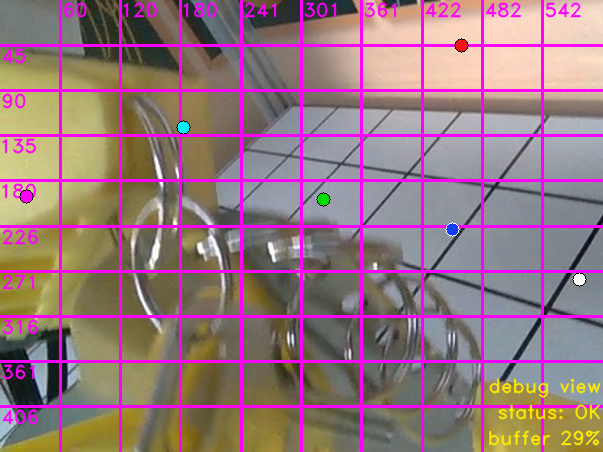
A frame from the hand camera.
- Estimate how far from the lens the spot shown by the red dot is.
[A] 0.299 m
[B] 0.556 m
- [B] 0.556 m
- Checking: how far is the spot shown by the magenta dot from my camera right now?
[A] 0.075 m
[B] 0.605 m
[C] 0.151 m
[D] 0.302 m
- [A] 0.075 m
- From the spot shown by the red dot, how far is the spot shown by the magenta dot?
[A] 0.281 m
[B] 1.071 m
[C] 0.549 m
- [C] 0.549 m
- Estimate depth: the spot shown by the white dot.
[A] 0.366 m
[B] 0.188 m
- [A] 0.366 m
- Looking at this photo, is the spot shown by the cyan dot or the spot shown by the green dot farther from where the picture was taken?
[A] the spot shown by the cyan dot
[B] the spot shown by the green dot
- [B] the spot shown by the green dot
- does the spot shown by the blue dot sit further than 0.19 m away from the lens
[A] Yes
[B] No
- [A] Yes
